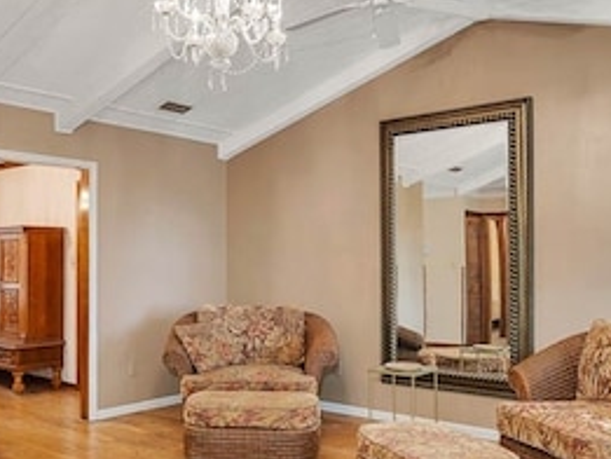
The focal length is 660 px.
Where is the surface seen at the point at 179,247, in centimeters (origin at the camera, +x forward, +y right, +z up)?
(609, -120, -19)

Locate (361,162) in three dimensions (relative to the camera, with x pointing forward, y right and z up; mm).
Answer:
(5677, 457, 536)

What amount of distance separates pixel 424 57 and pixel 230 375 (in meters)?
2.91

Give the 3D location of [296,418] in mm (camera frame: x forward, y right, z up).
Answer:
(3910, -64, -1159)

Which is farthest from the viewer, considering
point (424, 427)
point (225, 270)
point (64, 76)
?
point (225, 270)

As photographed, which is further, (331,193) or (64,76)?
(331,193)

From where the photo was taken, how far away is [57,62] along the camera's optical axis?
177 inches

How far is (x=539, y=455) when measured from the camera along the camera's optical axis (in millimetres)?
3455

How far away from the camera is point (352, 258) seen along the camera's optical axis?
223 inches

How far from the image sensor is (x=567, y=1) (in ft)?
14.4

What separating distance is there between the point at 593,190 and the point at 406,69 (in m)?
1.78

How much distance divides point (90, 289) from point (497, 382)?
3295mm

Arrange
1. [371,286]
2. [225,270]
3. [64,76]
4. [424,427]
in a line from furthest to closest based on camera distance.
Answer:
1. [225,270]
2. [371,286]
3. [64,76]
4. [424,427]

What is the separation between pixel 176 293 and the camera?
6.04 m

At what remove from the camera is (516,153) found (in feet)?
15.9

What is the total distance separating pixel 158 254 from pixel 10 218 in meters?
2.78

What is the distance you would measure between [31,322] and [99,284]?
1.61 m

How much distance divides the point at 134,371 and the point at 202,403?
6.25ft

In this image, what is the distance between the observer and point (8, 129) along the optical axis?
4831mm

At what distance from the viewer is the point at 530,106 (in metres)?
4.84

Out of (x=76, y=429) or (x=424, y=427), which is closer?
(x=424, y=427)

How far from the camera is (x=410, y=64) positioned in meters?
5.47

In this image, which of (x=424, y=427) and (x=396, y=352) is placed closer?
(x=424, y=427)
